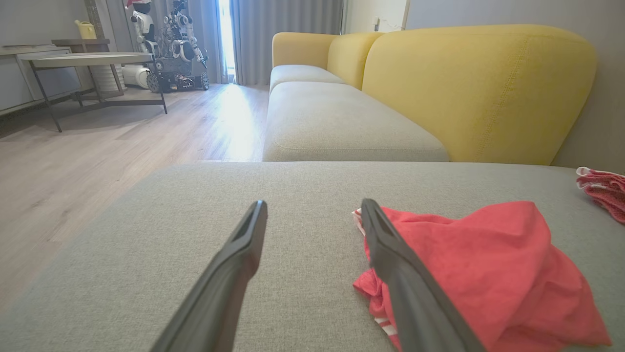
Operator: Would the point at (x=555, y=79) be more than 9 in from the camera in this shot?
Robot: yes
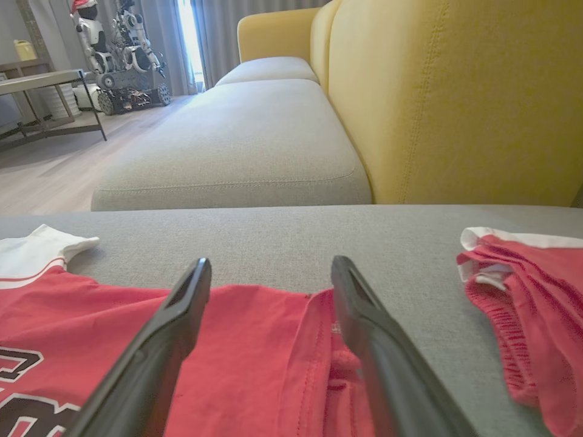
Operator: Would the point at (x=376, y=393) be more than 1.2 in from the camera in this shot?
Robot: yes
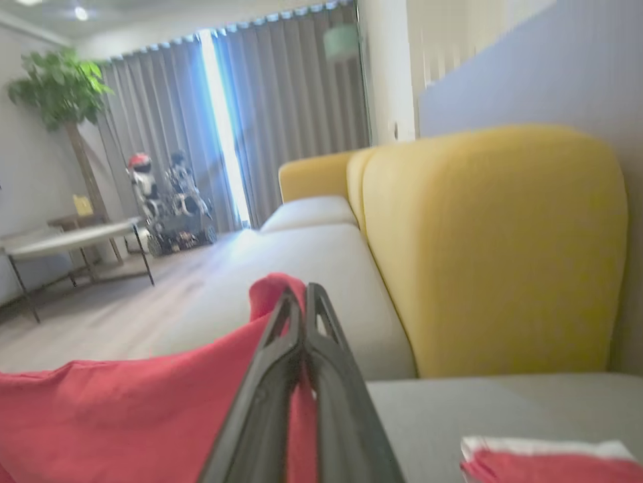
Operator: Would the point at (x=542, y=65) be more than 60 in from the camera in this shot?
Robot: no
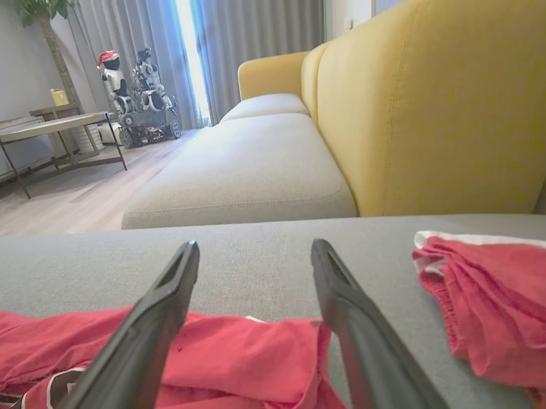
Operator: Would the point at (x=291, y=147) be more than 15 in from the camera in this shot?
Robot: yes
